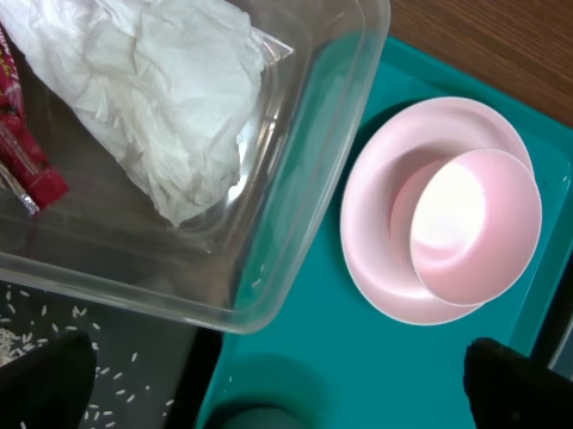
lateral correction for the pink plate seen at 449,125	Right
the white napkin seen at 152,63 left or right of hand	Left
tool tip to the pink plate seen at 449,125 along axis	24.7 centimetres
